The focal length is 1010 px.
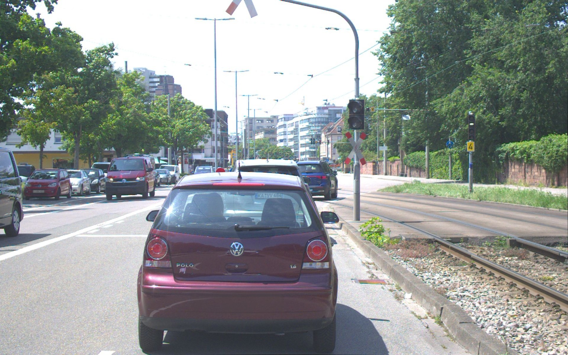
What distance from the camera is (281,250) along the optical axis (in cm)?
762

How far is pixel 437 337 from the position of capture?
9.53 metres

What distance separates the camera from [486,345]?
8.35m

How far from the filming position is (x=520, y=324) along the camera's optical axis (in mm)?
9871

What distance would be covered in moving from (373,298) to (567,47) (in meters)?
56.5

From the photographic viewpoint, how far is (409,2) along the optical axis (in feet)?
218

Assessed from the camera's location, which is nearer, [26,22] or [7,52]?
[26,22]

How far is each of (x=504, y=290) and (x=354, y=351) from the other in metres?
4.54

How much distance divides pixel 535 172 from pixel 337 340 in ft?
169

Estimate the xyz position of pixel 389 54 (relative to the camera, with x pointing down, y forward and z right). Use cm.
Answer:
(-869, 7420, 789)

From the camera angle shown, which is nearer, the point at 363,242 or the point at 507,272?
the point at 507,272

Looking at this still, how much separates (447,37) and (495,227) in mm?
52855

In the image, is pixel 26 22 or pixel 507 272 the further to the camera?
pixel 26 22

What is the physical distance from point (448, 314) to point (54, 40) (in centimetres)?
4133

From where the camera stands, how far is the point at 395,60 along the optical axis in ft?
241

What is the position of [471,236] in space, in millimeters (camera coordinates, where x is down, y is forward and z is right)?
(1202, 19453, 3628)

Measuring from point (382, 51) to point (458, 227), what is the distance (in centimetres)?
5303

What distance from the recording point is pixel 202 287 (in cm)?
756

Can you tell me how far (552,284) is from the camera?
1324 cm

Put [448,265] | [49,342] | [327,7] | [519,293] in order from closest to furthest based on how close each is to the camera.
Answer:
[49,342]
[519,293]
[448,265]
[327,7]

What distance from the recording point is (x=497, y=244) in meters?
19.1

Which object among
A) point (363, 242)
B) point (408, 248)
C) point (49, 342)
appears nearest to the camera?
point (49, 342)

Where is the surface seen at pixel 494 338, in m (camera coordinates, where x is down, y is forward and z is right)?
(1.40, 8.71, 1.82)
